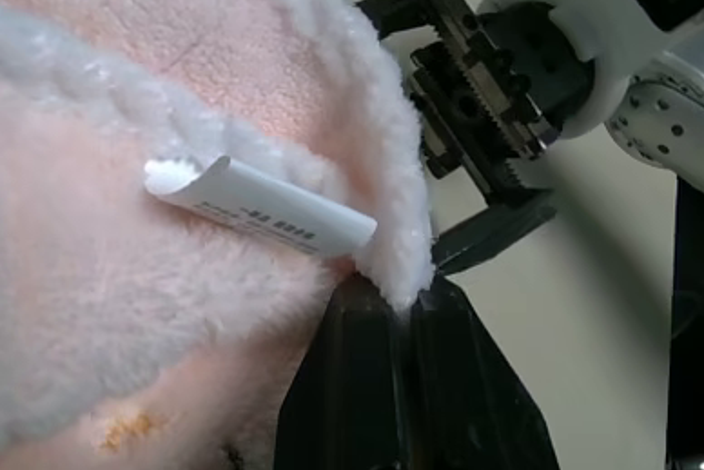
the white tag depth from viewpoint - 15.5cm
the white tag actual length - 5.1cm
